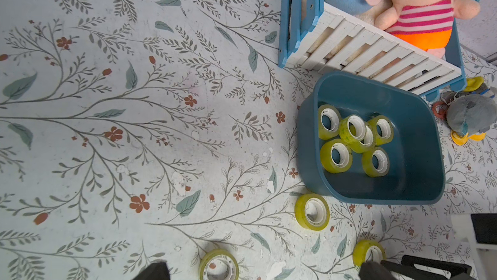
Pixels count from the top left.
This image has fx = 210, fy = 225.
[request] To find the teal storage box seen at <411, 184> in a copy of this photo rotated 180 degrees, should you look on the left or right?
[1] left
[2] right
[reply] 1
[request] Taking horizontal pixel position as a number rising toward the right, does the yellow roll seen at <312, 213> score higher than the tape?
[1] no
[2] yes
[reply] 2
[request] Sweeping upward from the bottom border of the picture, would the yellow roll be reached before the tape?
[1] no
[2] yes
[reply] 1
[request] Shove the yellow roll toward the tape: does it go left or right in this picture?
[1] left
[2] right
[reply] 1
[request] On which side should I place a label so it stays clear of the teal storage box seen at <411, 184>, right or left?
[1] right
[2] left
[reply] 2
